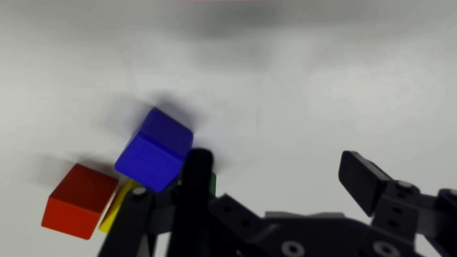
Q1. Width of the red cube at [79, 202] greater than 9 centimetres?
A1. No.

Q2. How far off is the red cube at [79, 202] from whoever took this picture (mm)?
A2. 244 millimetres.

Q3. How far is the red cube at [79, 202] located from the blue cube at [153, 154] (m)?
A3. 0.107 metres.

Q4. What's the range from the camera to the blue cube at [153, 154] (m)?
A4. 0.206 metres.

